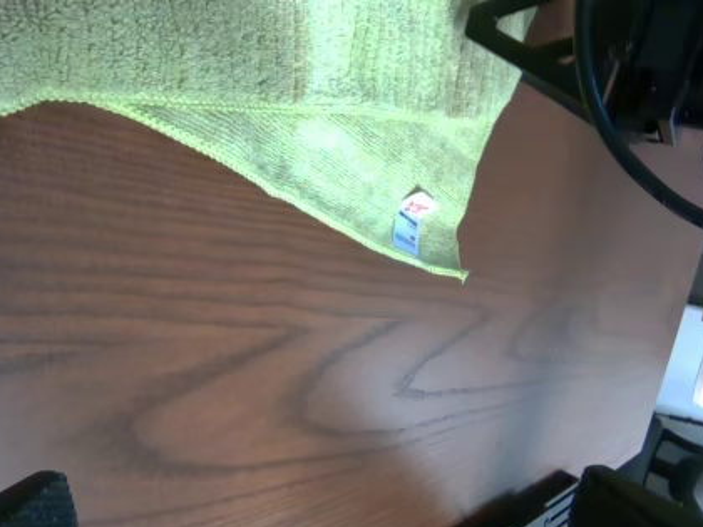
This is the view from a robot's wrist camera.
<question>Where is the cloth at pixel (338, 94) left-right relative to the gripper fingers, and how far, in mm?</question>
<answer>right 12</answer>
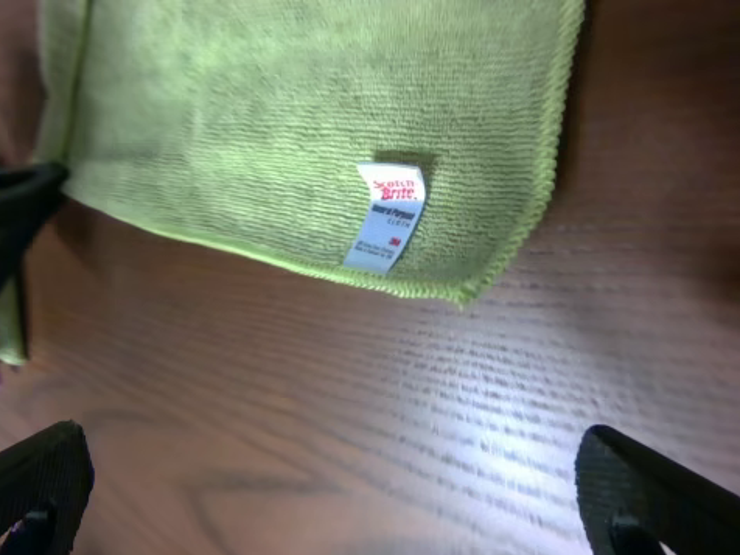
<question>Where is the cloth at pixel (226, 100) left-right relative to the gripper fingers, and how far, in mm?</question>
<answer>left 42</answer>
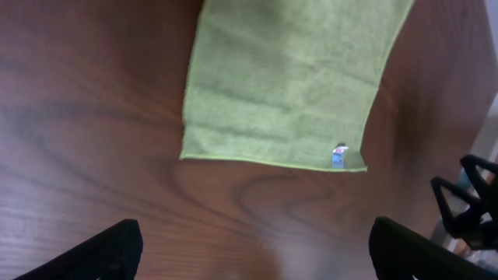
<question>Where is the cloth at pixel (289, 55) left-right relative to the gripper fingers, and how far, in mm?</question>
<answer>right 44</answer>
